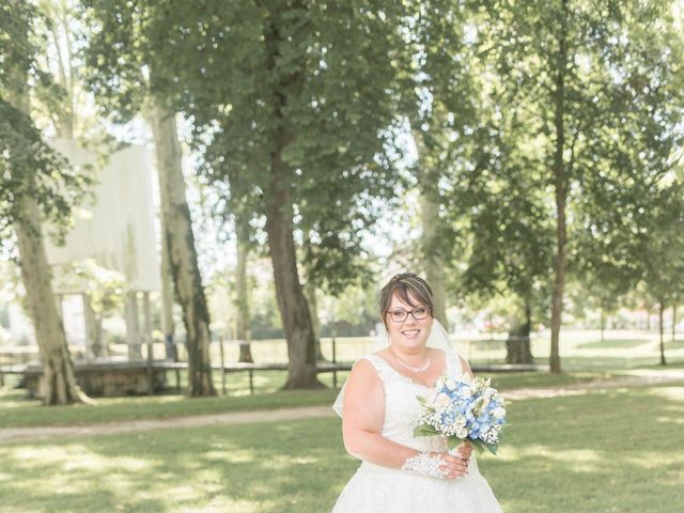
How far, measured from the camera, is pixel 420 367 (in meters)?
4.47

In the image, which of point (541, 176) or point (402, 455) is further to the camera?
point (541, 176)

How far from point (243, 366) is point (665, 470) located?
692 inches

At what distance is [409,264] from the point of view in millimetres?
33094

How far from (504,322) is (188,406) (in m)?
24.8

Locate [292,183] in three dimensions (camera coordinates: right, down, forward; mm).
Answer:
(-982, -1447, 19422)

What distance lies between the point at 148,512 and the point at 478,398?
232 inches

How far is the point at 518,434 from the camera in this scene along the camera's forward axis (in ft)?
44.6

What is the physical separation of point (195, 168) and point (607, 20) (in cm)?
1000

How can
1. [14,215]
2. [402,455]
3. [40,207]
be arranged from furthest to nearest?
1. [40,207]
2. [14,215]
3. [402,455]

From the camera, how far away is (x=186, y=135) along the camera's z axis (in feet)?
72.6

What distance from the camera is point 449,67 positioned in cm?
2025

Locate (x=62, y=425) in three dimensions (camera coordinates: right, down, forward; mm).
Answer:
(-5168, 3133, 18172)

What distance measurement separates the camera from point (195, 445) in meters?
13.8

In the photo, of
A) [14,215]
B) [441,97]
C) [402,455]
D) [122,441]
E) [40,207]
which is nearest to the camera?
[402,455]

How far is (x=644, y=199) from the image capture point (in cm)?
2333

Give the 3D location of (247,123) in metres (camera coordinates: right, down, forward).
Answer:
(-1.90, -2.67, 19.73)

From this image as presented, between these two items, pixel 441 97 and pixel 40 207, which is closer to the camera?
pixel 441 97

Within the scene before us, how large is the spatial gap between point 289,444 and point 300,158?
20.6 feet

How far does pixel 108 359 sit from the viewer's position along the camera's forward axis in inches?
1254

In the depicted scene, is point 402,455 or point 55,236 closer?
point 402,455

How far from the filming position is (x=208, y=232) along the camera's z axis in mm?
40469

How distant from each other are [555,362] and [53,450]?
14003 mm
